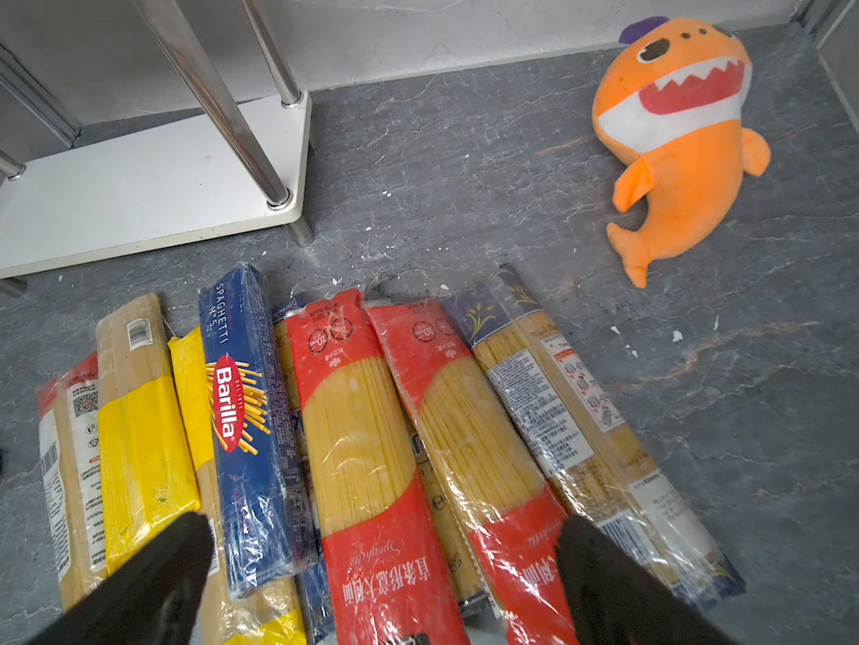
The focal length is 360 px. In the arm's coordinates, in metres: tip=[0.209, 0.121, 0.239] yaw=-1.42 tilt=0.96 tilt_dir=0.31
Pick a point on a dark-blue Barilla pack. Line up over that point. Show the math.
Dark-blue Barilla pack: at (242, 402)
Going straight down, the gripper lands at: (437, 524)
Offset right in the picture ≈ -0.156 m
Offset up in the picture ≈ 0.086 m
Picture right, in the arm's axes = (cos(yaw), sin(yaw)) = (cos(-1.42), sin(-1.42)) = (0.150, -0.989)
Picture up, in the arm's axes = (-sin(yaw), cos(yaw)) = (0.989, 0.150)
Move = offset right × picture right + offset up × picture up = -0.156 × (0.150, -0.989) + 0.086 × (0.989, 0.150) = (0.062, 0.167) m
Goal = tip + move = (0.209, 0.121) + (0.062, 0.167) = (0.271, 0.288) m
Distance to move = √(0.062² + 0.167²) = 0.178 m
Lined up already (within 0.02 m)? 0.178 ≥ 0.02, so no
